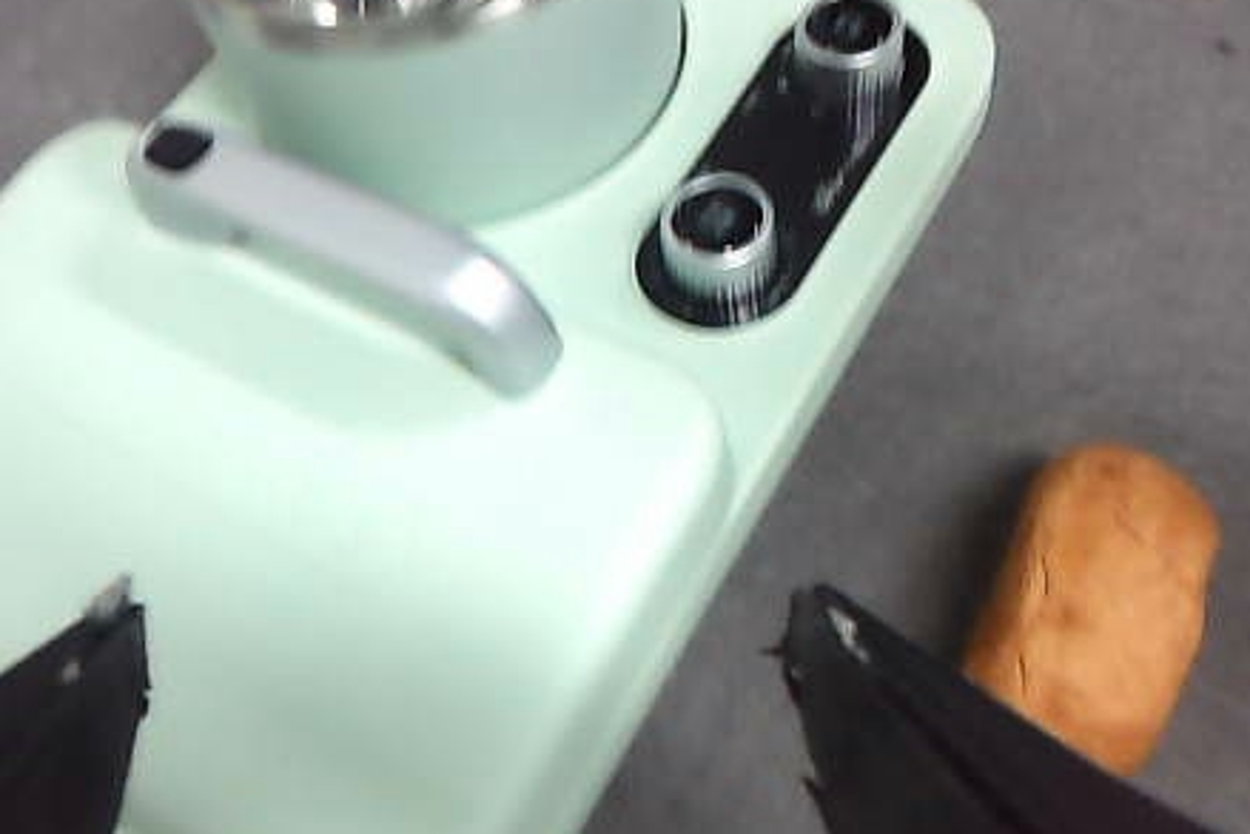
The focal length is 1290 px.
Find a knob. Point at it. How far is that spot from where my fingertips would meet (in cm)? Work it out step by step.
Where the fingertips would meet: pixel (481, 634), depth ≈ 12.3 cm
Knob: pixel (718, 234), depth ≈ 37.9 cm
Forward = object depth - fingertip depth = 37.9 - 12.3 = 25.6 cm
Right of the fingertips ≈ 7.2 cm
Down from the fingertips ≈ -5.6 cm
Distance = √(forward² + right² + down²) = √(25.6² + 7.2² + (-5.6)²) = 27.2 cm
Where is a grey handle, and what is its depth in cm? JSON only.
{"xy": [212, 186], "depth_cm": 36.1}
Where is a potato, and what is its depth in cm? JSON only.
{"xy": [1086, 636], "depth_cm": 32.8}
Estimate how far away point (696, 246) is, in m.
0.38
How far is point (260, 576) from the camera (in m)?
0.33
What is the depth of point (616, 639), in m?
0.31
